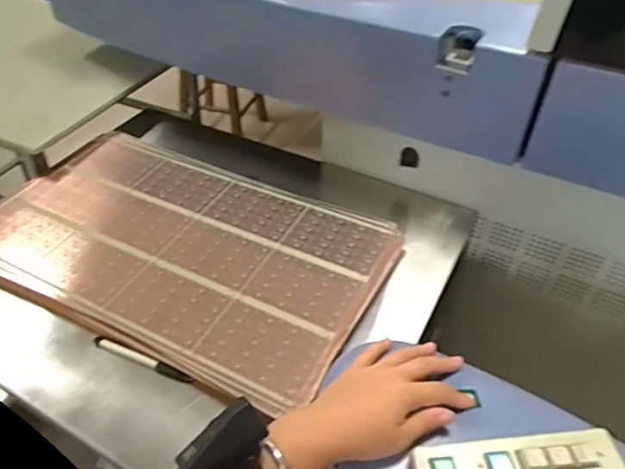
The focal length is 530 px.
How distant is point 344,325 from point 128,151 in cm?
52.6

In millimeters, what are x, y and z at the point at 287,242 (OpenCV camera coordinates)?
(-37, 12, 785)

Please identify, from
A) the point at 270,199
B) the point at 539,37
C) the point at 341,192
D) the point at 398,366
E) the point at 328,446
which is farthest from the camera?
the point at 341,192

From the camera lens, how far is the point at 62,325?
2.252 feet

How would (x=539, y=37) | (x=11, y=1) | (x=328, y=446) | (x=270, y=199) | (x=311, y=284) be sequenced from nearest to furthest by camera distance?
(x=328, y=446), (x=539, y=37), (x=311, y=284), (x=270, y=199), (x=11, y=1)

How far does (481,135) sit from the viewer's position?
759 mm

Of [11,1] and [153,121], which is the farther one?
[11,1]

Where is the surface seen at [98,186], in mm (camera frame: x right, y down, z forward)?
(-353, -79, 861)

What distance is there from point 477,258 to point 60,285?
67.6 cm

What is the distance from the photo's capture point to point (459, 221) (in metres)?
0.907

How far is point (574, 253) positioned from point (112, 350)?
0.707 metres

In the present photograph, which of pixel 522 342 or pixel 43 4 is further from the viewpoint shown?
pixel 43 4

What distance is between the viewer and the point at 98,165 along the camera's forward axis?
923mm

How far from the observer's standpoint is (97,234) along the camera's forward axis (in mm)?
792

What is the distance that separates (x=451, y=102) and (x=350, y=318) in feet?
1.071

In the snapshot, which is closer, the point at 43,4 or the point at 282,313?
the point at 282,313

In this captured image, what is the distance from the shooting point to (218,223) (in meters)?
0.809

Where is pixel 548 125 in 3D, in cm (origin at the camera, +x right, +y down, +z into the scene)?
(30.2, -13.9, 70.2)

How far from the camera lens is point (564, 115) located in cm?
68.7

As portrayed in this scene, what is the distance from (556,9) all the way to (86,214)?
698mm

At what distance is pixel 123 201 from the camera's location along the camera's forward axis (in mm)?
838

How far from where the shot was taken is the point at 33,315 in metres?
0.707

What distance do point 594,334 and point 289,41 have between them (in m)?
0.957
